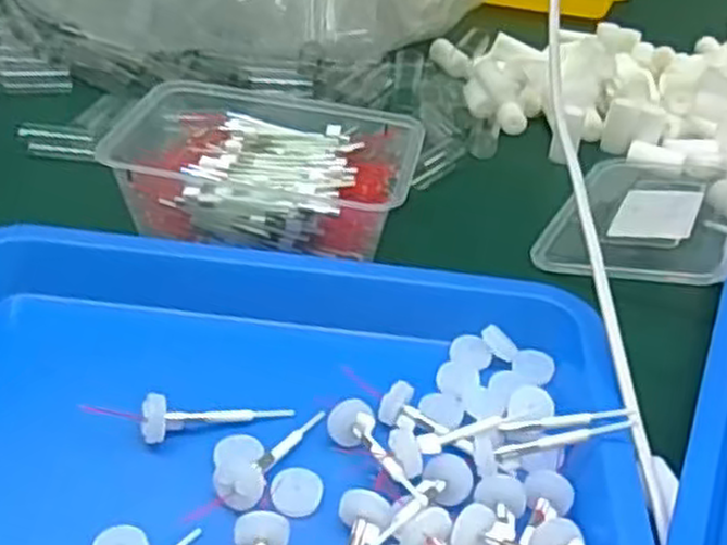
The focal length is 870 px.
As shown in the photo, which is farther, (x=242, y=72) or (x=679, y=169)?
(x=242, y=72)

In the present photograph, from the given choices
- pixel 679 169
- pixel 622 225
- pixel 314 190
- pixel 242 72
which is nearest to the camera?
pixel 314 190

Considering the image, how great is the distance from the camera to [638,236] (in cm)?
53.2

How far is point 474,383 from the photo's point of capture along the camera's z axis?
1.388ft

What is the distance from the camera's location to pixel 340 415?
38.5cm

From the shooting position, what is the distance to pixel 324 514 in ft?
1.175

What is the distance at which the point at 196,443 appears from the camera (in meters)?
0.390

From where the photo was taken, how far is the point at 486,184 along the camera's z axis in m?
0.596

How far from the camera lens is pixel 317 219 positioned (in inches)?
18.94

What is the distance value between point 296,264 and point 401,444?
16.1cm

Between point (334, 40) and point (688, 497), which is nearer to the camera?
point (688, 497)

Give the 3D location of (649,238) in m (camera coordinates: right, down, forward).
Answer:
(0.174, -0.021, 0.524)

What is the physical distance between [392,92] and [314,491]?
39.6cm

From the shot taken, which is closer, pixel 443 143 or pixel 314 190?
pixel 314 190

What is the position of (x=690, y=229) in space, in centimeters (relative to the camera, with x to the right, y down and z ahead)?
(20.0, -2.6, 52.4)

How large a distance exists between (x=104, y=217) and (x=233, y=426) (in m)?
0.276

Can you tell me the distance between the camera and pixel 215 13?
2.201 feet

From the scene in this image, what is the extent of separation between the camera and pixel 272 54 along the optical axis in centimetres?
70.2

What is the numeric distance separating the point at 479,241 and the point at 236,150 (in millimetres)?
159

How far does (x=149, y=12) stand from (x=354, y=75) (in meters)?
0.161

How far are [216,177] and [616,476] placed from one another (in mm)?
269

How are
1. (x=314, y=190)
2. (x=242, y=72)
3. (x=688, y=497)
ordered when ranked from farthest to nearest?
(x=242, y=72) → (x=314, y=190) → (x=688, y=497)

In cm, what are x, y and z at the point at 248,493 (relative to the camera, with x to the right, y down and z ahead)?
(-4.6, 8.9, 35.3)
